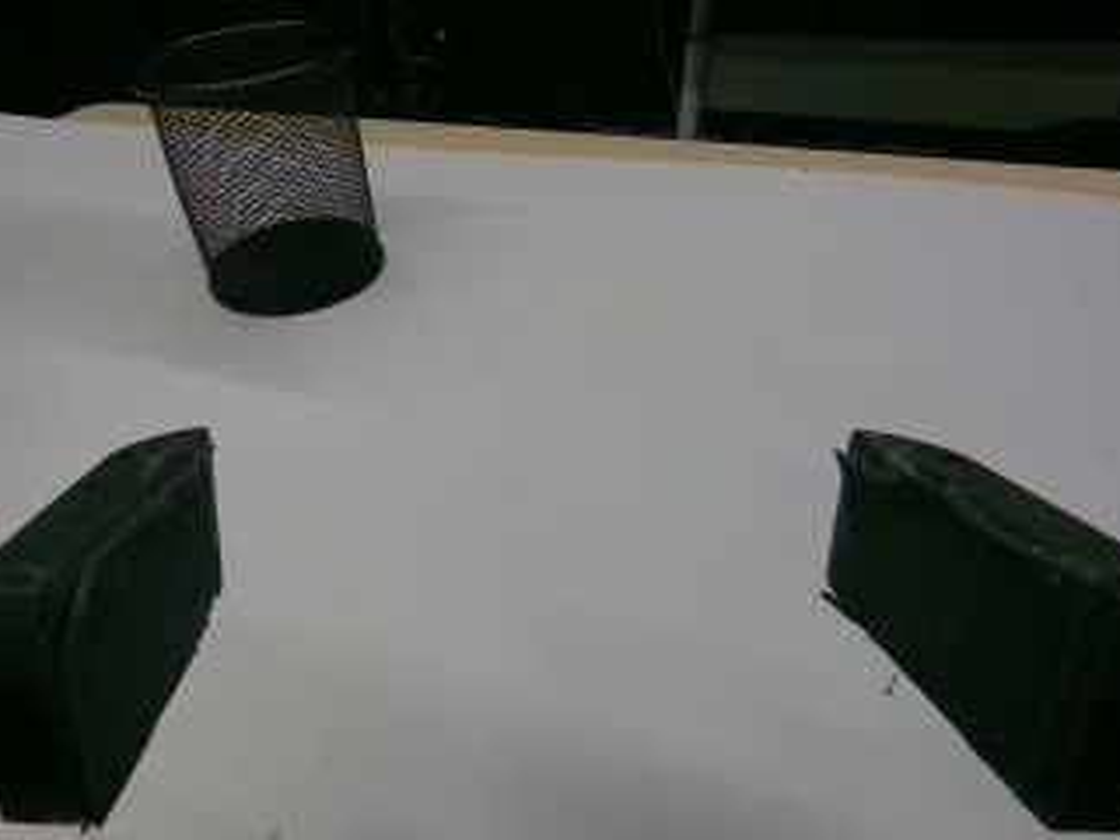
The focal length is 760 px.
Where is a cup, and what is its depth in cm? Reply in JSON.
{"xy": [243, 89], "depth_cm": 26.7}
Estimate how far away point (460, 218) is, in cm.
38.6
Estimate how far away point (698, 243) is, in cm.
34.7
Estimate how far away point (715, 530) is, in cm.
21.9
